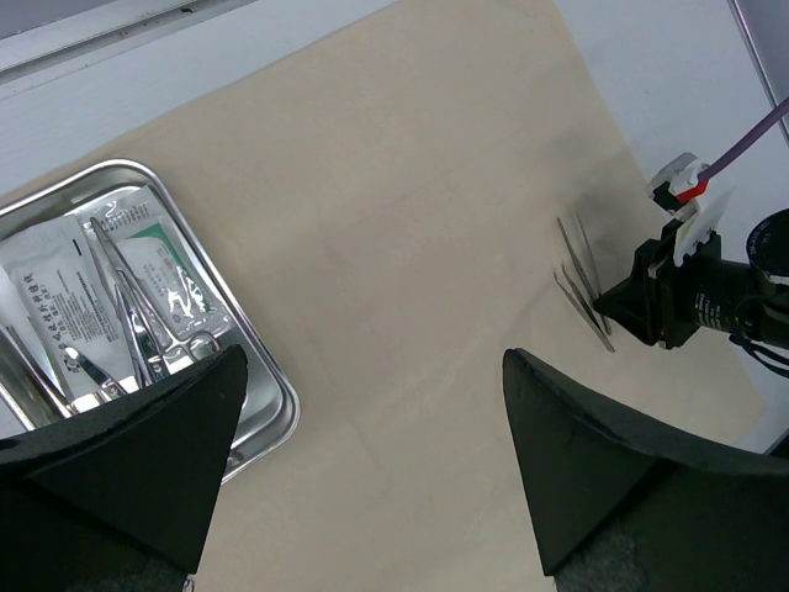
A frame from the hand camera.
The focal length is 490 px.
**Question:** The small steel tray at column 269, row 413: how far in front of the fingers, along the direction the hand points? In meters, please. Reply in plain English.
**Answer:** The small steel tray is 0.094 m ahead.

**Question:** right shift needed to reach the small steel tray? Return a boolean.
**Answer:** false

